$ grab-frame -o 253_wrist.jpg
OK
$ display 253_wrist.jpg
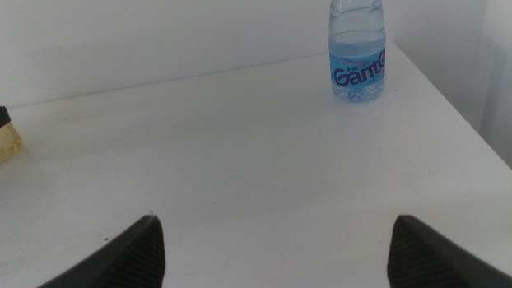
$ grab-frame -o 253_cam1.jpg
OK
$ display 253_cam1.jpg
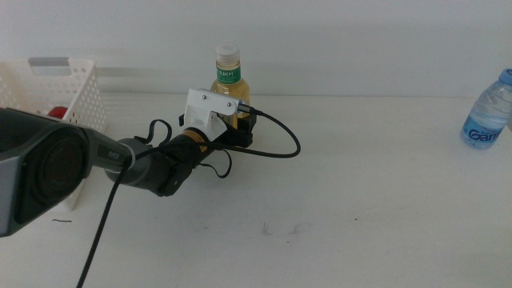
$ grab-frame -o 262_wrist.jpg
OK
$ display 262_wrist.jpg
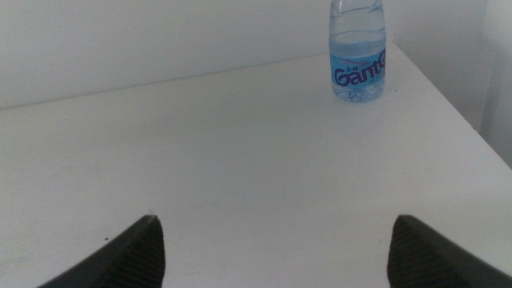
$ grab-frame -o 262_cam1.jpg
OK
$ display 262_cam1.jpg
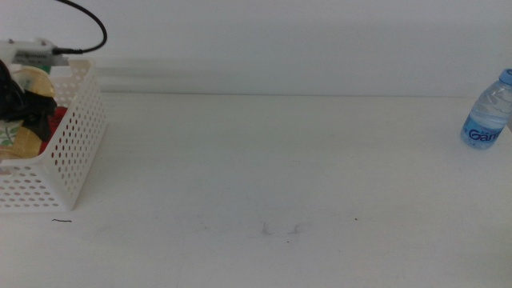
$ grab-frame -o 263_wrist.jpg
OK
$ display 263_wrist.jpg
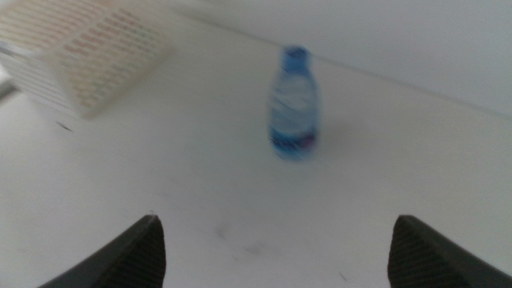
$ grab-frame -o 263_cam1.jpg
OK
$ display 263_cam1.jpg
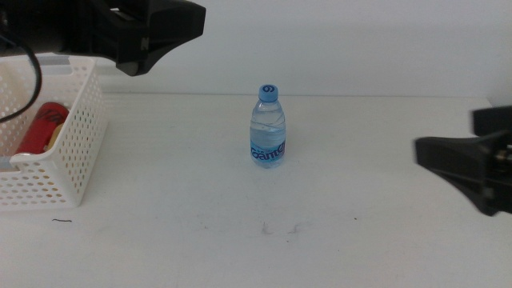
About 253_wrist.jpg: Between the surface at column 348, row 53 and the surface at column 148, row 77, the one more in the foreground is the surface at column 348, row 53.
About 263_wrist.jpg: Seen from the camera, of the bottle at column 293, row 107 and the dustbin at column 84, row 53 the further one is the dustbin.
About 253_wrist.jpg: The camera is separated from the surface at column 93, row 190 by 0.406 m.
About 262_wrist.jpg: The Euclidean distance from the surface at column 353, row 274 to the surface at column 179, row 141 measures 0.271 m.
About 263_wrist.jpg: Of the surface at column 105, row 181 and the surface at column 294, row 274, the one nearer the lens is the surface at column 294, row 274.
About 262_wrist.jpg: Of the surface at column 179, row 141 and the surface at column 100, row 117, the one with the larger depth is the surface at column 100, row 117.
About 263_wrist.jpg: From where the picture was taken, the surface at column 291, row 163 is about 0.516 m away.
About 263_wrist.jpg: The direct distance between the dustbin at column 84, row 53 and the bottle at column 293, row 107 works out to 0.339 m.
